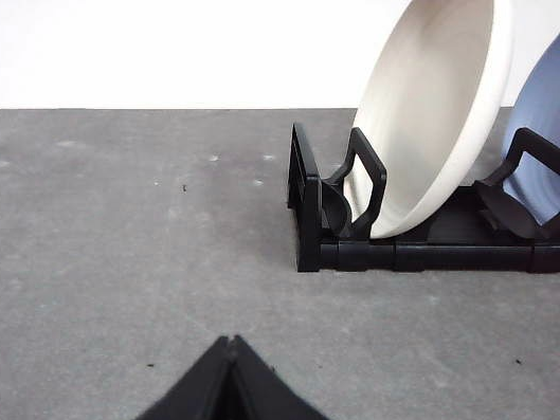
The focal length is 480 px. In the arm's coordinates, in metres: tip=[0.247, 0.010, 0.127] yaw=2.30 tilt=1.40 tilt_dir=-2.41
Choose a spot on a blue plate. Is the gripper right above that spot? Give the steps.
Blue plate: pixel (541, 127)
Spot straight below the gripper: below the image
Gap right in the image: about 0.267 m
Gap up in the image: about 0.321 m
Image right, in the arm's axes = (cos(yaw), sin(yaw)) = (cos(2.30), sin(2.30)) = (-0.666, 0.746)
Image up, in the arm's axes = (-sin(yaw), cos(yaw)) = (-0.746, -0.666)
Move = gap right * image right + gap up * image up = 0.267 * (-0.666, 0.746) + 0.321 * (-0.746, -0.666) = (-0.417, -0.015) m
Target = tip + move = (0.247, 0.010) + (-0.417, -0.015) = (-0.170, -0.005) m
Length of the move = sqrt((-0.417)^2 + (-0.015)^2) = 0.417 m
Lined up (within 0.02 m)? 0.417 >= 0.02, so no
